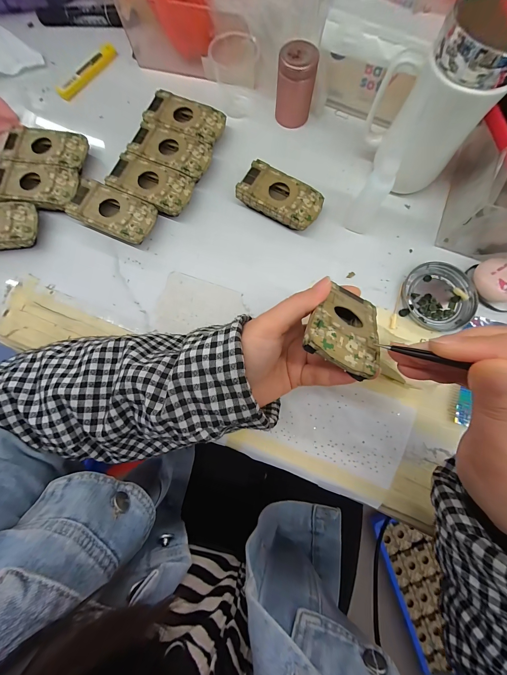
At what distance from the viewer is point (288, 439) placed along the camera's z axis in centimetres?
26.1

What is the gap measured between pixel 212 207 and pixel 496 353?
304 mm

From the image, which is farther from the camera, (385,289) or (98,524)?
(385,289)

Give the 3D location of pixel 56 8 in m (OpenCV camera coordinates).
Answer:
(-0.282, -0.471, 0.364)

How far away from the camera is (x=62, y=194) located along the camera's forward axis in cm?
29.7

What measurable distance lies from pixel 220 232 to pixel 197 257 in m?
0.042

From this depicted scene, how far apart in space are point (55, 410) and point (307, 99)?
1.434 feet

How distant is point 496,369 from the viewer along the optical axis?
107mm

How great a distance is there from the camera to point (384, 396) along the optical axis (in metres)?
0.270

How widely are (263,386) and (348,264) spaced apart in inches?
7.55

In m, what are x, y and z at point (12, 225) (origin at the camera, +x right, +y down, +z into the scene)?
(-0.273, -0.127, 0.287)

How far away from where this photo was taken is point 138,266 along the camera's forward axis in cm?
30.2

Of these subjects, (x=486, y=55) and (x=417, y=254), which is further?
(x=417, y=254)

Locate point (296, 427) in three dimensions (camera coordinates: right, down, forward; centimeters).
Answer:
(4.4, 9.4, 26.3)

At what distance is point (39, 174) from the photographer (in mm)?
300

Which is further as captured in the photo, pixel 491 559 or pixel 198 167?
pixel 198 167

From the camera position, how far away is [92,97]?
0.350m

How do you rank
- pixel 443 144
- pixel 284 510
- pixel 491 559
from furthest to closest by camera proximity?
pixel 284 510 → pixel 443 144 → pixel 491 559

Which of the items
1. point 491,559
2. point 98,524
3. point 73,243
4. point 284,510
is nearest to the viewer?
point 491,559

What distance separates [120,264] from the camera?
0.304 meters

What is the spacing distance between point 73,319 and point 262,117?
1.154 feet

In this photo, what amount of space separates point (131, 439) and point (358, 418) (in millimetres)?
221

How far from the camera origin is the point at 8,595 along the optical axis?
5.20 inches
